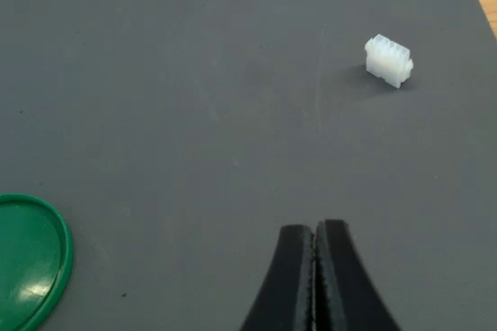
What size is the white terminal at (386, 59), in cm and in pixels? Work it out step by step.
Real size ≈ 3.0 cm
Edges: (364, 48), (410, 72)
Size in the image = √((410 − 364)² + (72 − 48)²) = 52 px
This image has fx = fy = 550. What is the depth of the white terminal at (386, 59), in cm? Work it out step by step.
Distance = focal length × real size / size in the image = 550 × 3.0 / 52 = 31.7 cm
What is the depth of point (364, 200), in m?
0.288
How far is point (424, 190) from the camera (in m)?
0.287
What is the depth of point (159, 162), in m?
0.317
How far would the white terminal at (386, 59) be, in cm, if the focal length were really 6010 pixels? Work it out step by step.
Distance = focal length × real size / size in the image = 6010 × 3.0 / 52 = 346.7 cm
